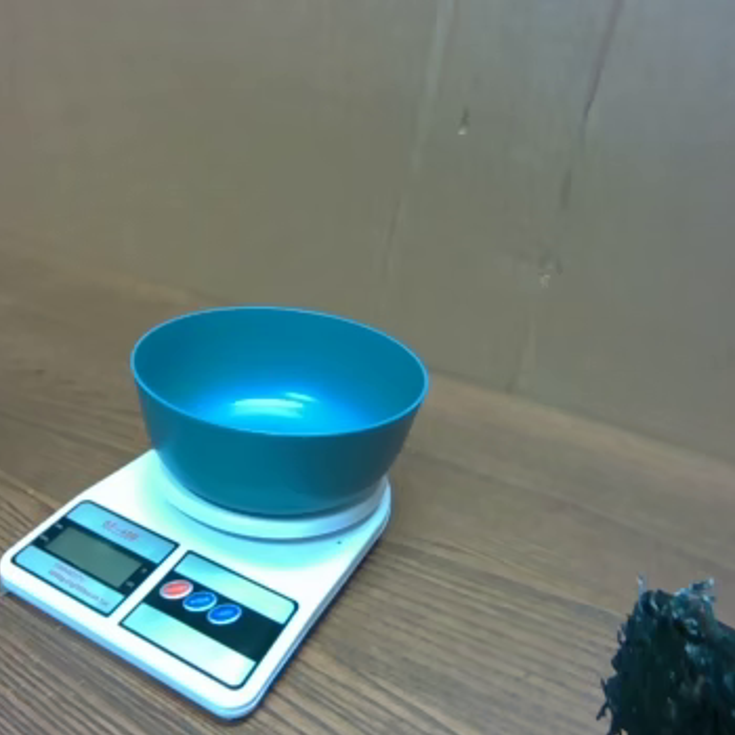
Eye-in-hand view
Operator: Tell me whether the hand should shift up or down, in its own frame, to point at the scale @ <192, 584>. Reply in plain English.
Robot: For pointing at the scale @ <192, 584>, the required vertical shift in the gripper's own frame is down.
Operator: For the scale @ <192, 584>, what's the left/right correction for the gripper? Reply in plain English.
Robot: From here, 5.3 centimeters left.
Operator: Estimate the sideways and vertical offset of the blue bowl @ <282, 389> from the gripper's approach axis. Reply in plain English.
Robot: Move the gripper 1.2 centimeters left and 13.1 centimeters down.
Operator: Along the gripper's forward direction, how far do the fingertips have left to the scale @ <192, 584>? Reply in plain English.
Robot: Looks like 19.1 centimeters.
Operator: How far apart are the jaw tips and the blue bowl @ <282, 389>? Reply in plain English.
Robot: Close to 37.2 centimeters.
